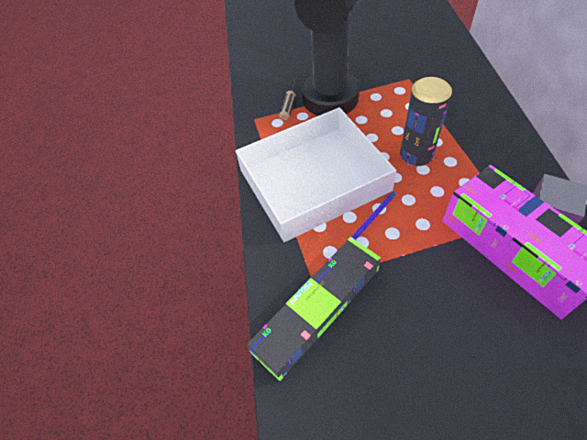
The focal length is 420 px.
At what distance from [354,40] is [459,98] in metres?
0.262

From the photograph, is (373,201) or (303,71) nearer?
(373,201)

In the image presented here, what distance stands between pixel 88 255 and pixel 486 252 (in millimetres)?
1564

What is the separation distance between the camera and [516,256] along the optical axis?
51.4cm

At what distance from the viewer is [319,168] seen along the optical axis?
2.216 ft

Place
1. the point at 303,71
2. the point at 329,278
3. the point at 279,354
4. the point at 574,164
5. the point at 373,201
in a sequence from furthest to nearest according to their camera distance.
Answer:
1. the point at 574,164
2. the point at 303,71
3. the point at 373,201
4. the point at 329,278
5. the point at 279,354

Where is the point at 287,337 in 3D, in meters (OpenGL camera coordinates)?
(-0.007, -0.137, -0.487)

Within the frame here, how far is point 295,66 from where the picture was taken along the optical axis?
0.839 metres

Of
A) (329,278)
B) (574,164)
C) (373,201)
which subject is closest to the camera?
(329,278)

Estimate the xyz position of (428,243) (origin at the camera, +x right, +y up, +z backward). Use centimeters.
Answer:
(18.9, -3.3, -58.5)

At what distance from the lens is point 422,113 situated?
1.890ft

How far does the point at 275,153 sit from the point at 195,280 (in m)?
1.007

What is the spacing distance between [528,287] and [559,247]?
6.7 centimetres

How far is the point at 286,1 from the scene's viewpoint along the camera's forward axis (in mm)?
984

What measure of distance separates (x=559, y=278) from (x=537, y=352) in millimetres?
92

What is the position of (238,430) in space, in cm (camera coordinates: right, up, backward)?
(-16.9, -64.2, -127.5)

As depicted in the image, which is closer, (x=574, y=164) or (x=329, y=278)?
(x=329, y=278)

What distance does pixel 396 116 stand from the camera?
0.733 m

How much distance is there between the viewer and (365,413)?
18.43 inches

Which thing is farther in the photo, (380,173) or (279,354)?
(380,173)

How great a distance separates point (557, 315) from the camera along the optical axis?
51.2cm

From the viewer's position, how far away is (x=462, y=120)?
0.717m

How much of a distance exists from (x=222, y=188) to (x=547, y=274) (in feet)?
4.872
